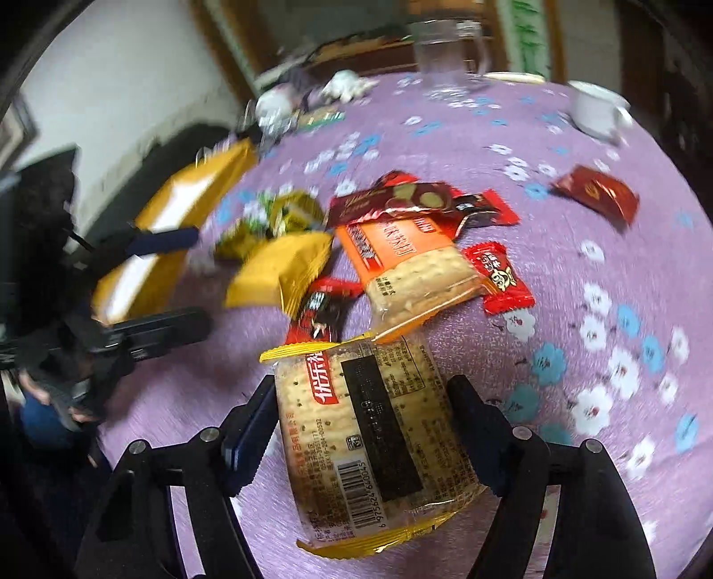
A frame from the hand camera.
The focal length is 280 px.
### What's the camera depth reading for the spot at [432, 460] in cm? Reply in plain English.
8.6 centimetres.

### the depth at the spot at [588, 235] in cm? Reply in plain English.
The spot at [588, 235] sits about 13.9 centimetres away.

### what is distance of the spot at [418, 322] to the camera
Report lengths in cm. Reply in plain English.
Roughly 12.6 centimetres.

